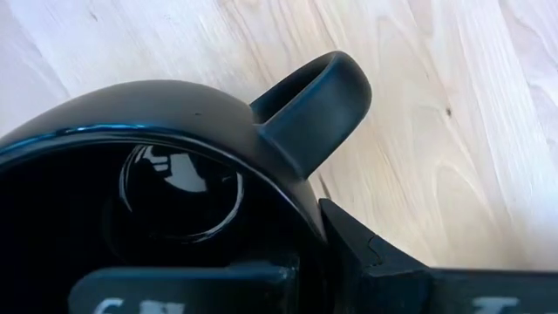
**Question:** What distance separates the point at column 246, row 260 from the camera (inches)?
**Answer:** Around 2.4 in.

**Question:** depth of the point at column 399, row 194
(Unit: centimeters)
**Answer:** Around 17.2 cm.

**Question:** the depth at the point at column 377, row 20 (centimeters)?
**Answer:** Around 15.5 cm.

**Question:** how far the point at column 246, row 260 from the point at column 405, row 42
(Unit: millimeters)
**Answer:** Around 152 mm.

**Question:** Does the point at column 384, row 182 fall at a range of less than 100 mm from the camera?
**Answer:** No.

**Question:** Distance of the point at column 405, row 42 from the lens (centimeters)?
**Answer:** Around 15.7 cm.

